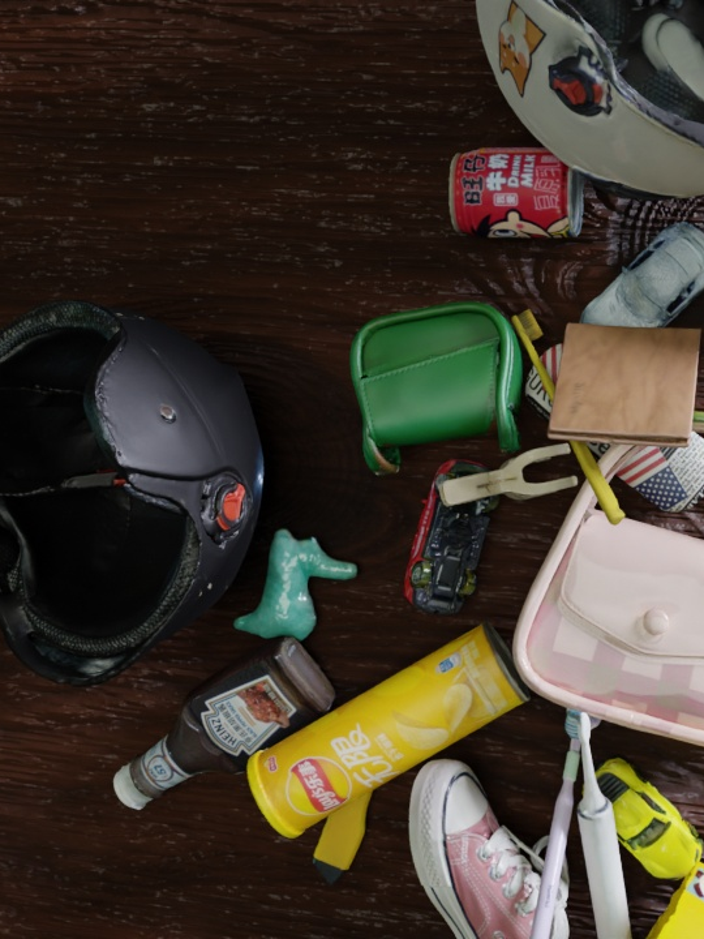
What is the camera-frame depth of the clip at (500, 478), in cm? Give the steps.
Edge pixels: (438, 486), (569, 453)
True size across the view ≈ 10.0 cm
Apparent size = √((569 − 438)² + (486 − 453)²) = 135 px
Focal length ≈ 1200 px
Distance = focal length × true size ÷ apparent size = 1200 × 10.0 ÷ 135 = 88.9 cm
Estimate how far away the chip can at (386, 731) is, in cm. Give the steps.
Edge pixels: (256, 806), (509, 661)
True size across the view ≈ 22.1 cm
Apparent size = √((509 − 256)² + (806 − 661)²) = 292 px
Distance = focal length × true size ÷ apparent size = 1200 × 22.1 ÷ 292 = 90.8 cm
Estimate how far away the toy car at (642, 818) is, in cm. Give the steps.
Edge pixels: (596, 770), (691, 871)
True size across the view ≈ 10.6 cm
Apparent size = √((691 − 596)² + (871 − 770)²) = 139 px
Distance = focal length × true size ÷ apparent size = 1200 × 10.6 ÷ 139 = 91.5 cm
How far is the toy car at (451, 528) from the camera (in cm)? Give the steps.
Edge pixels: (471, 461), (431, 613)
True size across the view ≈ 12.1 cm
Apparent size = √((471 − 431)² + (613 − 461)²) = 157 px
Distance = focal length × true size ÷ apparent size = 1200 × 12.1 ÷ 157 = 92.5 cm
